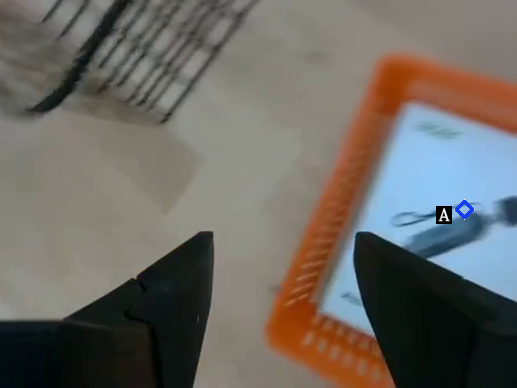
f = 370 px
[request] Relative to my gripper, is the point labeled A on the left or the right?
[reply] right
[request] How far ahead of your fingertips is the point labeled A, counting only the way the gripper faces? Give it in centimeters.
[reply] 7
